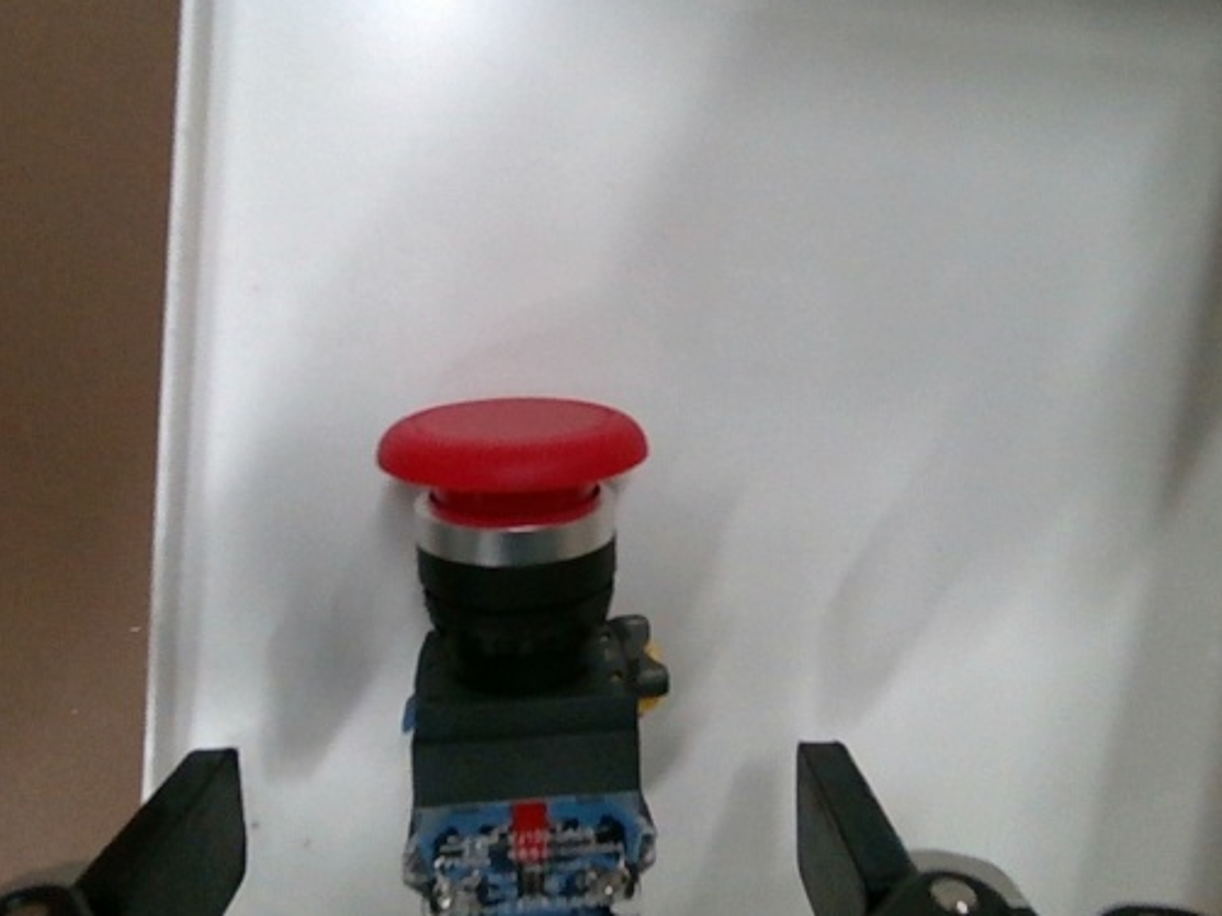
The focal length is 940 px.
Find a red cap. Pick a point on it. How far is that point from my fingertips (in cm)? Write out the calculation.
Where the fingertips would meet: at (519, 761), depth ≈ 16.4 cm
Red cap: at (496, 462), depth ≈ 18.6 cm
Ahead = object depth - fingertip depth = 18.6 - 16.4 = 2.2 cm
Right of the fingertips ≈ -0.6 cm
Down from the fingertips ≈ -5.1 cm
Total distance = sqrt(ahead^2 + right^2 + down^2) = sqrt(2.2^2 + (-0.6)^2 + (-5.1)^2) = 5.6 cm
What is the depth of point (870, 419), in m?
0.227
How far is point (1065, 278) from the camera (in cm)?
22.5
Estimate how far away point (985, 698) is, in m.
0.242
